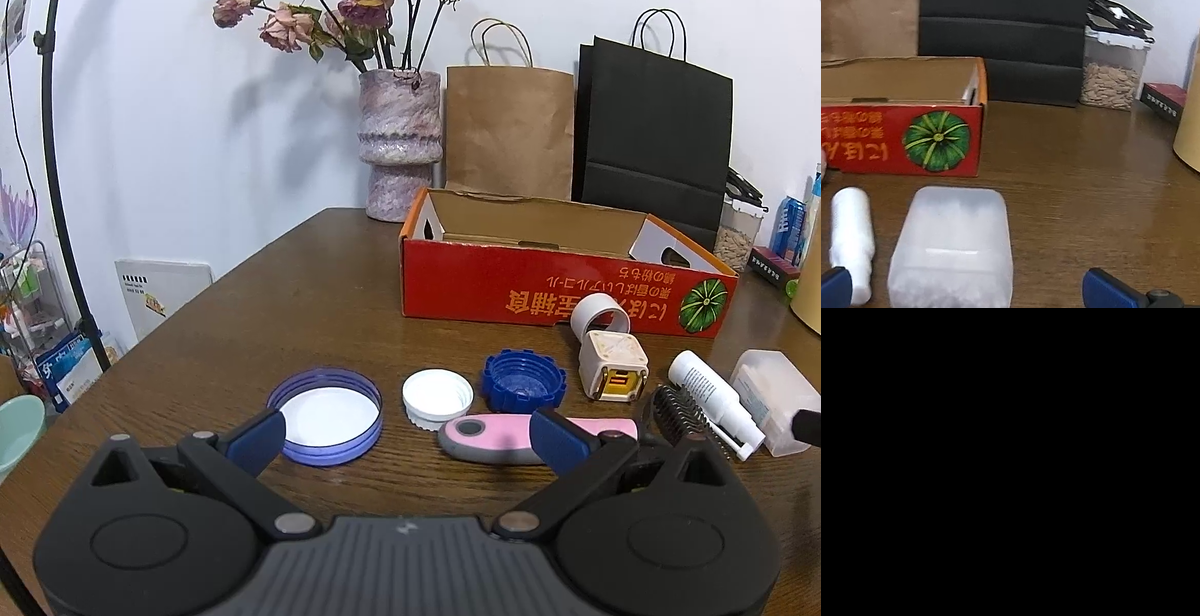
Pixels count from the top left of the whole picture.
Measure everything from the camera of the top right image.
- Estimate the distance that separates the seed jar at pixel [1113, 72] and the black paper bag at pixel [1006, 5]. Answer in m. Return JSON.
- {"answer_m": 0.199}
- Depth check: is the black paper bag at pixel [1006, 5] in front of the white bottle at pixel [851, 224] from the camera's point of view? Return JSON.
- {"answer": false}
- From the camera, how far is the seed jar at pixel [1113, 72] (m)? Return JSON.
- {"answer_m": 0.551}
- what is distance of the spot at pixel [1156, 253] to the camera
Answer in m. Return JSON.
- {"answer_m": 0.256}
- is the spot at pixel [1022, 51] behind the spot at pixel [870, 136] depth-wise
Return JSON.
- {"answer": true}
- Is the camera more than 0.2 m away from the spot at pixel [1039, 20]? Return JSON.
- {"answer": true}
